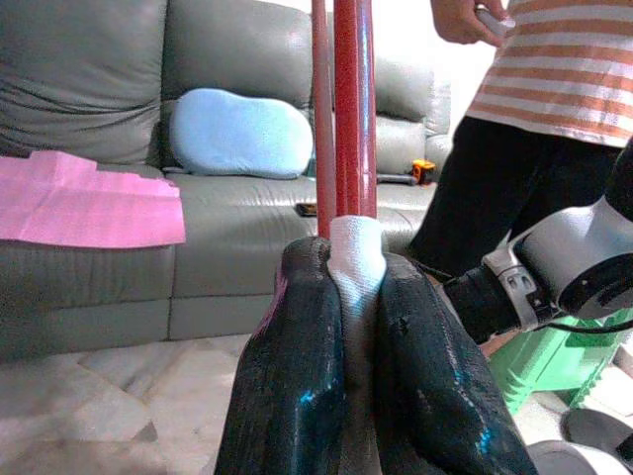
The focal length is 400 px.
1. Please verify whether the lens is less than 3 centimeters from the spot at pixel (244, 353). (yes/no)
no
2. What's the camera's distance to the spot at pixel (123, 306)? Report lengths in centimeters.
97.4 centimeters
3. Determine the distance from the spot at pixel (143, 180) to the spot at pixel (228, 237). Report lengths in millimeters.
330 millimeters
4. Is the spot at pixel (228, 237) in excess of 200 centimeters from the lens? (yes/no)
no
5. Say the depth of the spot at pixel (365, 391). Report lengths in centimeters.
7.2 centimeters
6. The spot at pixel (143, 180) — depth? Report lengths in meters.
1.112 meters
